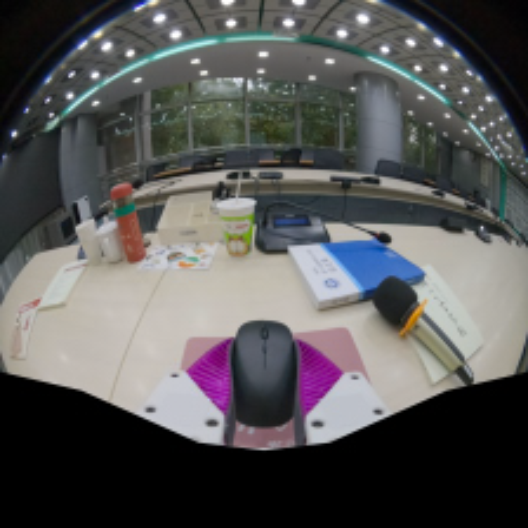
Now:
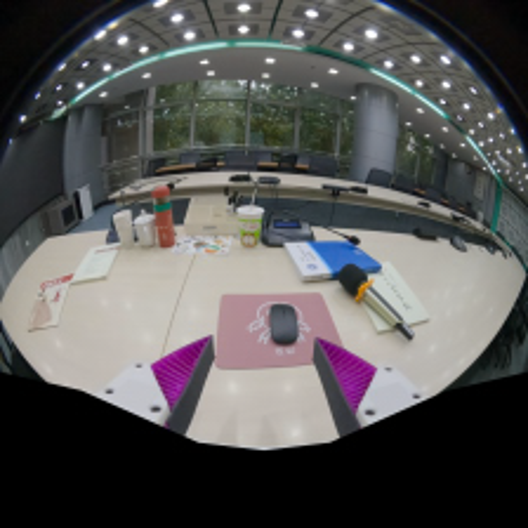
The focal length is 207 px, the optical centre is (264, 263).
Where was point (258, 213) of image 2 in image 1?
[246, 206]
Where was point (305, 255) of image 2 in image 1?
[319, 265]
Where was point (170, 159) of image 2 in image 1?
[170, 163]
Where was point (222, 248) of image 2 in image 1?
[202, 260]
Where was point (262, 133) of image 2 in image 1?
[264, 133]
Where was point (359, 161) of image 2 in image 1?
[365, 153]
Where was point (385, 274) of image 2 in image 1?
[429, 284]
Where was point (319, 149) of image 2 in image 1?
[323, 145]
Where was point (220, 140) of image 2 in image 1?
[222, 142]
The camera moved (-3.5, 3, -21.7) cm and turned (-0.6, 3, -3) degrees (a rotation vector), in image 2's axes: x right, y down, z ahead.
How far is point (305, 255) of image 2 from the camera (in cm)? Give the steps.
In image 1: (319, 265)
Lens distortion: small
With the camera's turn undone = (319, 265) rotated by (0.6, -3, 3) degrees = (307, 265)
Parallax in y = 265 - 255 = 10 px
Pixels from centre = 265 - 263 = 2 px
Depth = (focal length · move down - pixels from centre · move ahead) / parallax = (207 · 3 - 2 · (-21.7)) / 10 = (621 - (-43.4)) / 10 = 664.4 / 10 = 66.4 cm
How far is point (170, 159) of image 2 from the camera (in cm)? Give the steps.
In image 1: (170, 163)
Lens distortion: too large to triangulate
Estimated depth ≈ 450.9 cm
